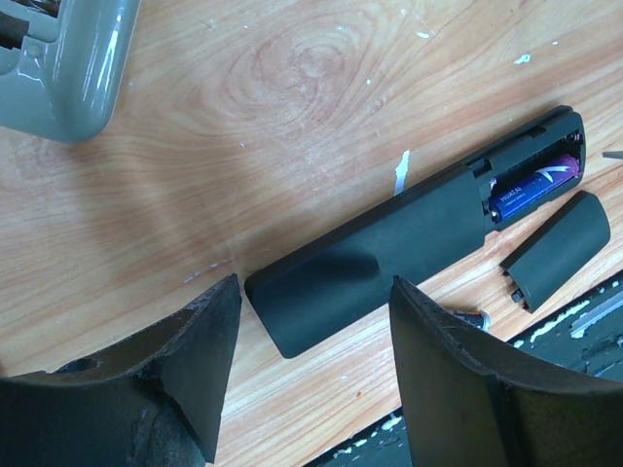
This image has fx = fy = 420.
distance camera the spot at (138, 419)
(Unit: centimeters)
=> 6.2 centimeters.
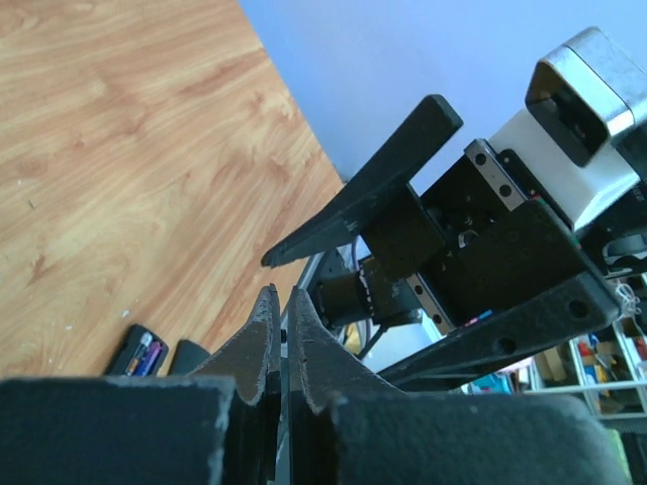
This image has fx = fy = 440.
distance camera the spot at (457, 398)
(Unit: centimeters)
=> 3.6 centimeters.
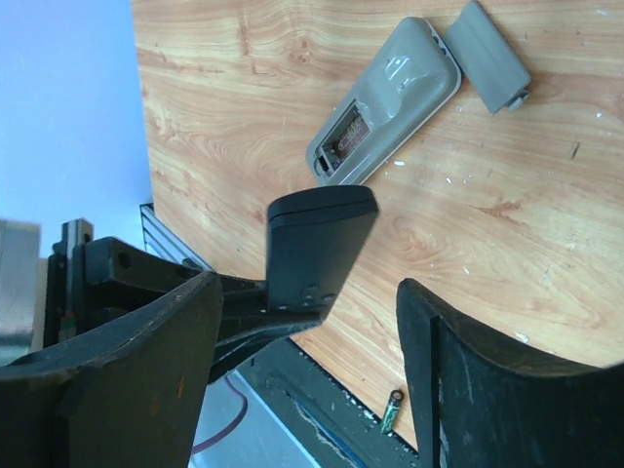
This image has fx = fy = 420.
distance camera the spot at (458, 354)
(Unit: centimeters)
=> 8.0 centimeters.
